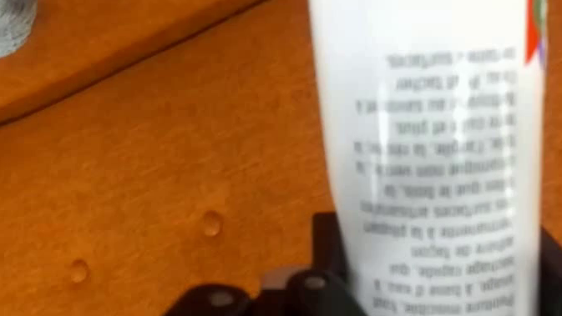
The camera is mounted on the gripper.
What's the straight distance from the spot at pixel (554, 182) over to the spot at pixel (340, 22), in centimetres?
about 41.5 cm
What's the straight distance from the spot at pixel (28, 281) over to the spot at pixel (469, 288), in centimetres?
about 65.2 cm
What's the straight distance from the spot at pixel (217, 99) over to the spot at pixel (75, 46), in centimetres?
about 19.8 cm
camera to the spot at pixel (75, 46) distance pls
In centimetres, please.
about 72.4 cm
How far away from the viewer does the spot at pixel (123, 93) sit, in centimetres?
about 71.4 cm
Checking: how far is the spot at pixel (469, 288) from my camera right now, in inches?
about 5.0 in
